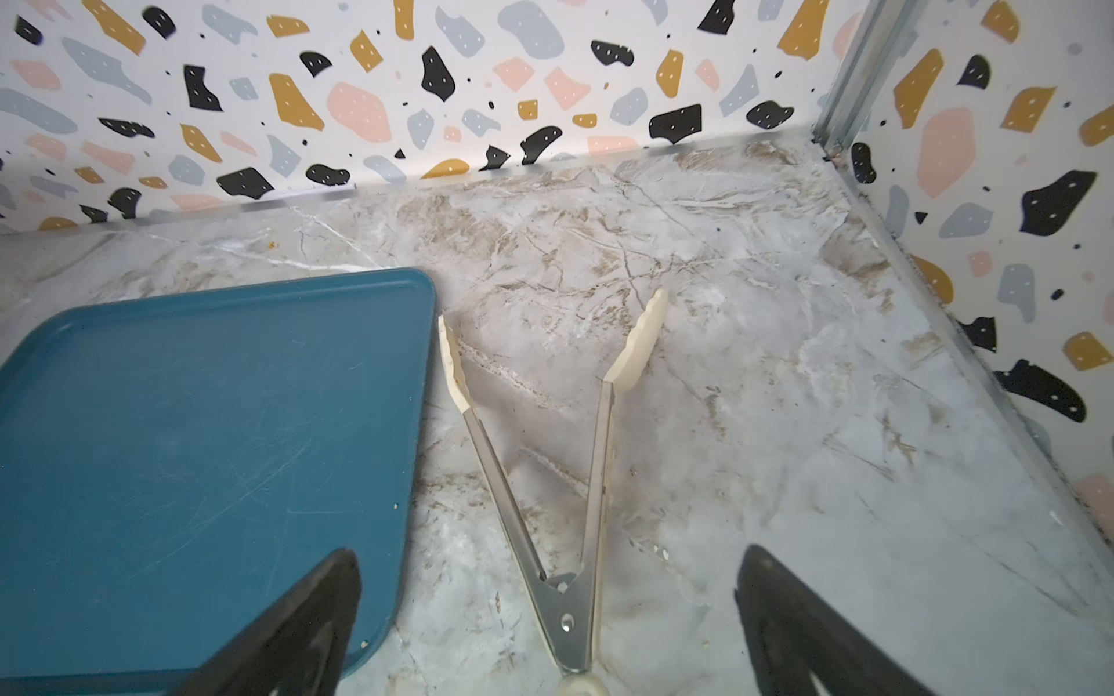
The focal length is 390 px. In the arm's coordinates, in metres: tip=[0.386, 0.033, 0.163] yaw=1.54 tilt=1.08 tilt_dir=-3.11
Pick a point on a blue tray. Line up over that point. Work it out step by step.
Blue tray: pixel (210, 424)
Spot straight below the gripper: (571, 597)
Error right in the picture ~ -0.267 m
Error up in the picture ~ 0.110 m
Picture right, in the arm's axes = (cos(yaw), sin(yaw)) = (cos(1.54), sin(1.54)) = (0.031, 1.000)
Picture up, in the arm's axes = (-sin(yaw), cos(yaw)) = (-1.000, 0.031)
Move = error right * picture right + error up * picture up = -0.267 * (0.031, 1.000) + 0.110 * (-1.000, 0.031) = (-0.118, -0.264) m
Goal = tip + move = (0.386, 0.033) + (-0.118, -0.264) = (0.268, -0.231) m
Length of the move = sqrt((-0.118)**2 + (-0.264)**2) = 0.289 m
Lined up to begin with (within 0.02 m)? 0.289 >= 0.02, so no
